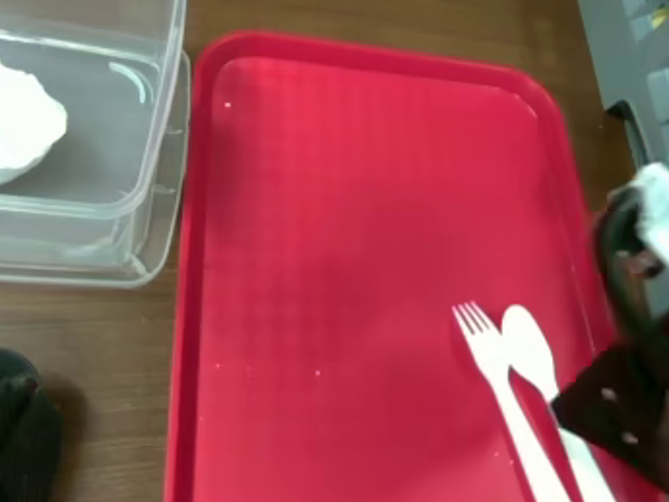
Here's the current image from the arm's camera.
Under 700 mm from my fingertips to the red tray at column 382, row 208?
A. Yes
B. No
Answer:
A
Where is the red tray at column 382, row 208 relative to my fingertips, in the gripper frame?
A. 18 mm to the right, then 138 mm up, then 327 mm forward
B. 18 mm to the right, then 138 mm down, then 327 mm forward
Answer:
B
